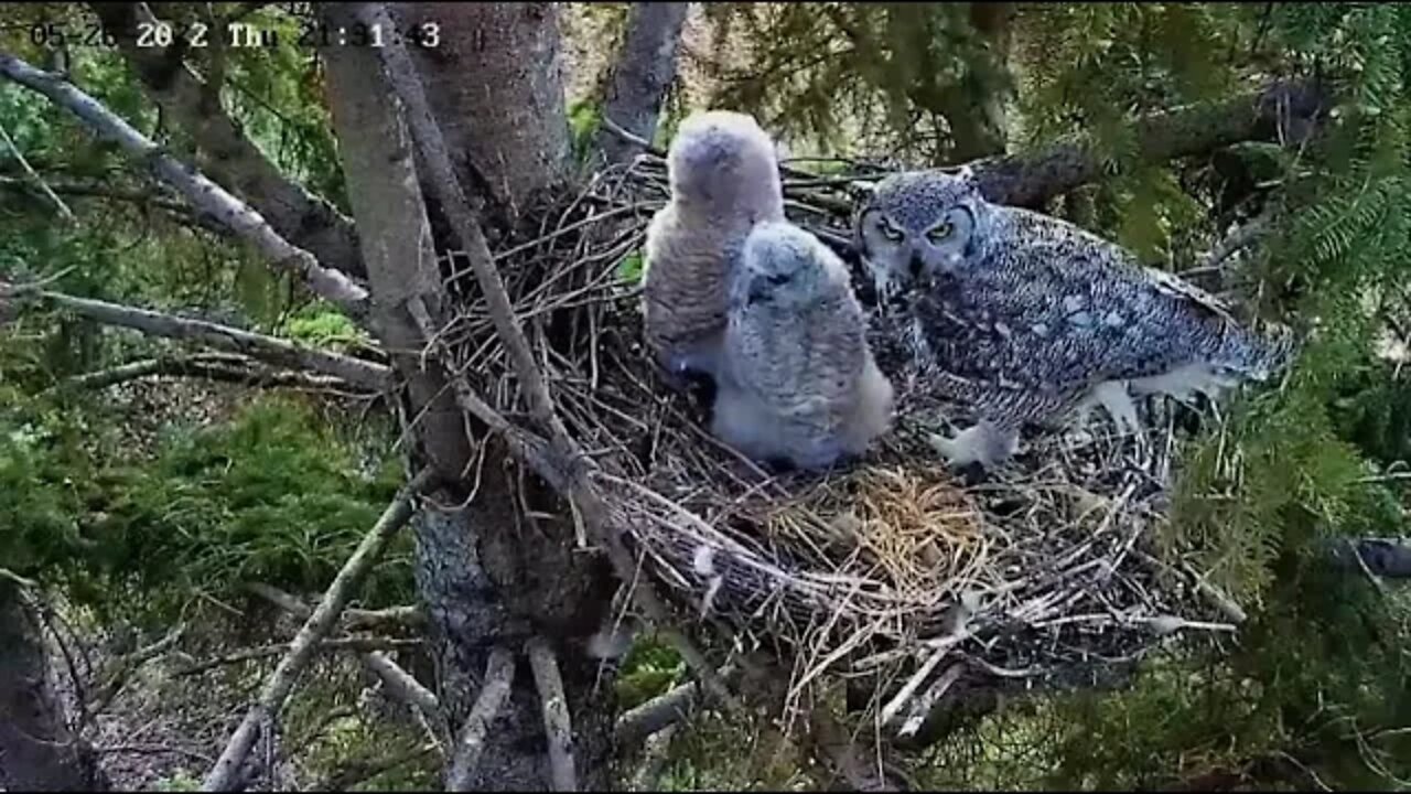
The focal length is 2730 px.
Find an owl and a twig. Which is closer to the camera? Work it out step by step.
Owl: at (1041, 312), depth ≈ 312.5 cm
Twig: at (315, 633), depth ≈ 277.2 cm
Comparison: 277.2 < 312.5
Answer: twig
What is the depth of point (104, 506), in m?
3.352
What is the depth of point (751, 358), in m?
3.065
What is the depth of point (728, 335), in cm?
308.8
